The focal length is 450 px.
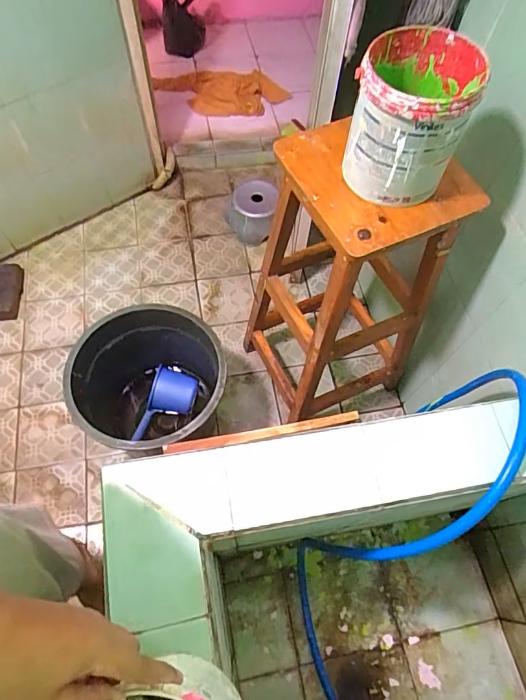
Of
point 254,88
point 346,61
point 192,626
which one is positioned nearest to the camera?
point 192,626

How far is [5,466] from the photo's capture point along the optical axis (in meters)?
1.385

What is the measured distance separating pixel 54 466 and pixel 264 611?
2.469ft

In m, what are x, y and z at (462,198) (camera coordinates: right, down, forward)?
(0.357, -0.271, 0.807)

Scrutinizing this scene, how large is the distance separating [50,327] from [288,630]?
125.1 cm

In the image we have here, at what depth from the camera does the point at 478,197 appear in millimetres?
806

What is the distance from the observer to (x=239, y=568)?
3.758 feet

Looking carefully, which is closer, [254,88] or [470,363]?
[470,363]

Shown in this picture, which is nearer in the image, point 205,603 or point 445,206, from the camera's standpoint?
point 205,603

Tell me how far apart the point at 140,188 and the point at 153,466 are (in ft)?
5.555

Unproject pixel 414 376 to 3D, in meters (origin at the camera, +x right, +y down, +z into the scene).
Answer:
(0.464, 0.082, 1.384)

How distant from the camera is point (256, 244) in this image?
1.819 m

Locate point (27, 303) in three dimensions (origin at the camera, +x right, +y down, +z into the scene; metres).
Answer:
(-0.892, -0.178, 1.709)

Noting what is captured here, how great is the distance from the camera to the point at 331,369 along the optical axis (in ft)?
5.312

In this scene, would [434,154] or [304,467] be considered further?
[434,154]

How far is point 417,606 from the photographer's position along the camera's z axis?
1.149m

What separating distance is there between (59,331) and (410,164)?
1.359m

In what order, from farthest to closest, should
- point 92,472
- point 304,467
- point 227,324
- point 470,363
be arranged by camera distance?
point 227,324 > point 92,472 > point 470,363 > point 304,467

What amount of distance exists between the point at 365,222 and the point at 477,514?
0.488m

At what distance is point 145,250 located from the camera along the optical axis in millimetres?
1831

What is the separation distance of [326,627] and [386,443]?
71.4 centimetres

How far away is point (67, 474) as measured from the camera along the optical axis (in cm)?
136.9

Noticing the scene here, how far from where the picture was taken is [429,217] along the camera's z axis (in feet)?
2.589
